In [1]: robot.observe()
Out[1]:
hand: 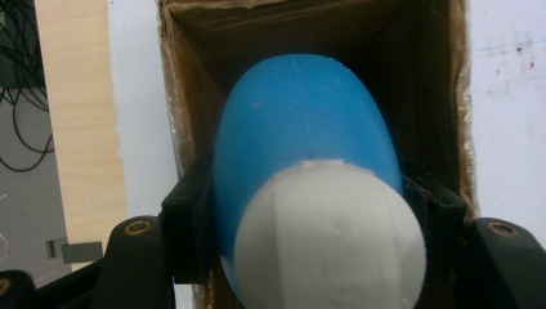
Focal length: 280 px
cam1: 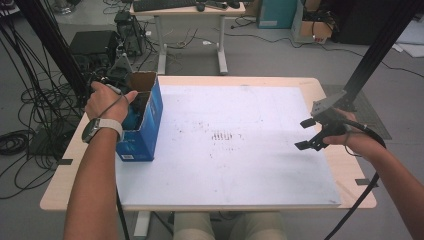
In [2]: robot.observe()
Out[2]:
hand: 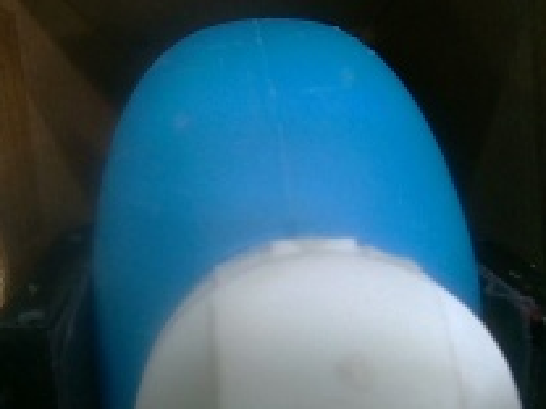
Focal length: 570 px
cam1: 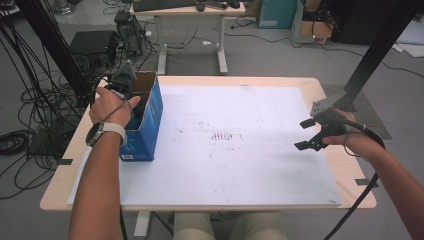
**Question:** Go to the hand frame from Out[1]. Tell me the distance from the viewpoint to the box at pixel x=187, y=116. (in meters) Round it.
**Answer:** 0.10 meters

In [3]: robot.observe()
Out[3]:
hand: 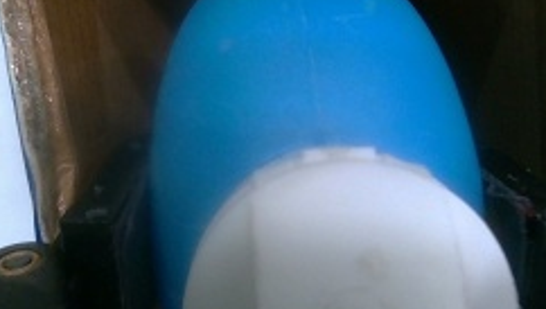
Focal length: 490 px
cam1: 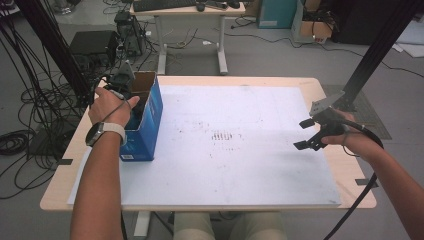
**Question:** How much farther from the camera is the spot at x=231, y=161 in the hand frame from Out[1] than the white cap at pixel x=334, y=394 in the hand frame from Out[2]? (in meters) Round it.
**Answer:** 0.02 meters

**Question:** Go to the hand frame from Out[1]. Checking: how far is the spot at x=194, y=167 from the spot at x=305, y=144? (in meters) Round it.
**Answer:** 0.04 meters

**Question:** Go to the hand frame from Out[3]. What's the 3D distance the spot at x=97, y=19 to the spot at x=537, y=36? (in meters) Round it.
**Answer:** 0.09 meters

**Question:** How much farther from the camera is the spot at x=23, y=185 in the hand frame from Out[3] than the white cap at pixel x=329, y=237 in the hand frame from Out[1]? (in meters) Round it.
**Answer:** 0.20 meters

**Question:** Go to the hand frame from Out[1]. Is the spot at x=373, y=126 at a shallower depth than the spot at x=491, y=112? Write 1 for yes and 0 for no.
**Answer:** 1

